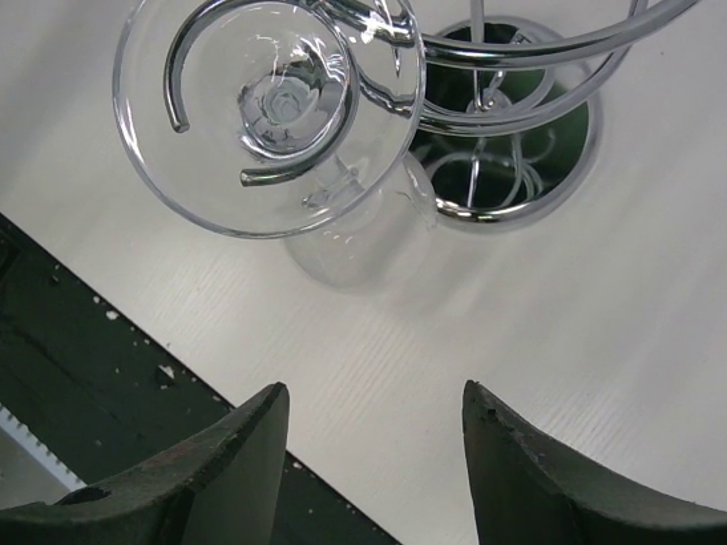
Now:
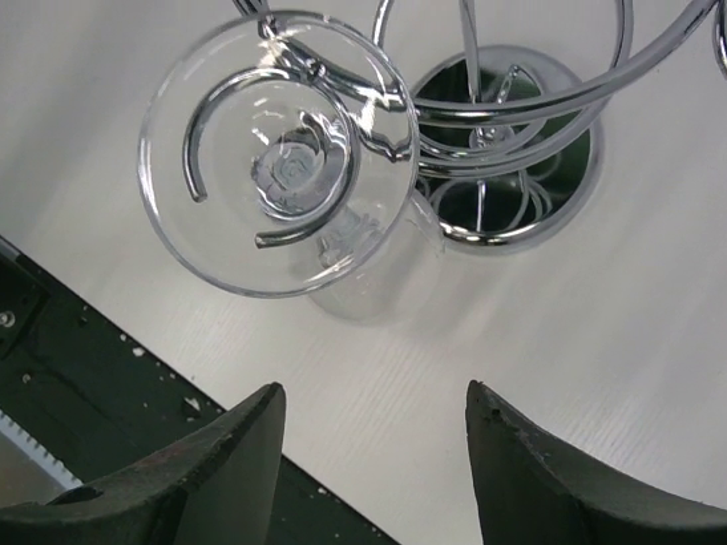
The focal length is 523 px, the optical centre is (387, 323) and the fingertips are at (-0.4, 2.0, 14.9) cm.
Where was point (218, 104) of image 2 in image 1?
[208, 21]
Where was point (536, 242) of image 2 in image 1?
[528, 222]
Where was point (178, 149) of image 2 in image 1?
[160, 71]
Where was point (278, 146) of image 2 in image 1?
[269, 78]
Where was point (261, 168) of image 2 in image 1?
[250, 98]
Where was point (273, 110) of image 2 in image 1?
[266, 35]
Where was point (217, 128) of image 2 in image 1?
[204, 48]
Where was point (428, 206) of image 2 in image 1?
[423, 175]
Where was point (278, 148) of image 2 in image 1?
[269, 79]
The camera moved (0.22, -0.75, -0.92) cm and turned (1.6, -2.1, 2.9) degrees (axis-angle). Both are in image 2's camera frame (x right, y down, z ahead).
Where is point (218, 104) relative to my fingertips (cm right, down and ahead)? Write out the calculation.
Match in image 1: (208, 21)
Lens distortion: small
Without the rotation = (208, 21) rotated by (-1.6, 2.1, -2.9) degrees = (217, 52)
Shift in y = 52 - 104 = -52 px
Pixels from centre = 52 - 323 = -271 px
Depth = (focal length · move down - pixels from centre · move ahead) / shift = (523 · (-0.75) - (-271) · (-0.92)) / (-52) = (-392.25 - 249.32) / (-52) = -641.57 / (-52) = 12.3 cm
Right of the camera = (x - centre x) · depth / focal length = (218 - 387) · 12.3 / 523 = -4.0 cm
Down from the camera = (y - centre y) · depth / focal length = (104 - 323) · 12.3 / 523 = -5.2 cm
From the fingertips = (right, down, depth) - fingertips = (-4.0, -5.2, 12.3) - (-0.4, 2.0, 14.9) = (-3.6, -7.2, -2.6) cm
Between the fingers? no
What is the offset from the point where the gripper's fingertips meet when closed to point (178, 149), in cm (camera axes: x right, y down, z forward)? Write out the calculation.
Match in image 1: (160, 71)
Lens distortion: small
Without the rotation = (160, 71) rotated by (-1.6, 2.1, -2.9) degrees = (173, 103)
Shift in y = 103 - 149 = -46 px
Pixels from centre = 103 - 323 = -220 px
Depth = (focal length · move down - pixels from centre · move ahead) / shift = (523 · (-0.75) - (-220) · (-0.92)) / (-46) = (-392.25 - 202.4) / (-46) = -594.65 / (-46) = 12.9 cm
Right of the camera = (x - centre x) · depth / focal length = (178 - 387) · 12.9 / 523 = -5.2 cm
Down from the camera = (y - centre y) · depth / focal length = (149 - 323) · 12.9 / 523 = -4.3 cm
From the fingertips = (right, down, depth) - fingertips = (-5.2, -4.3, 12.9) - (-0.4, 2.0, 14.9) = (-4.8, -6.3, -2.0) cm
Between the fingers? no
